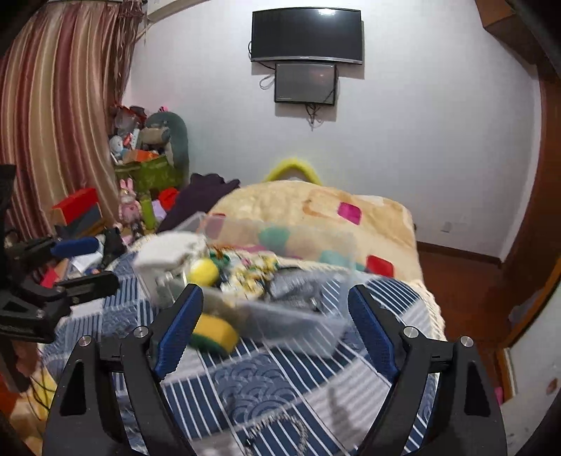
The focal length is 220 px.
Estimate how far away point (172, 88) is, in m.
1.376
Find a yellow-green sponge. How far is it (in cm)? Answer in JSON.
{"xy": [212, 333], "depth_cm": 19.3}
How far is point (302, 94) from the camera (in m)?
1.146
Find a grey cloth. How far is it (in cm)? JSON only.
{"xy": [291, 286], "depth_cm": 21.6}
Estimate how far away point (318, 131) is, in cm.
131.5
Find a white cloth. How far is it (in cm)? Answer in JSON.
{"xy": [165, 251], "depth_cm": 23.3}
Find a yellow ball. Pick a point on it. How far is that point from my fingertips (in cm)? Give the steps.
Where the fingertips would meet: at (275, 292), depth ≈ 12.9 cm
Yellow ball: at (203, 272), depth ≈ 24.0 cm
Ahead = object depth − fingertip depth = 24.0 − 12.9 = 11.1 cm
Right of the fingertips ≈ -8.3 cm
Down from the fingertips ≈ 0.9 cm
Total distance = √(ahead² + right² + down²) = √(11.1² + (-8.3)² + 0.9²) = 13.9 cm
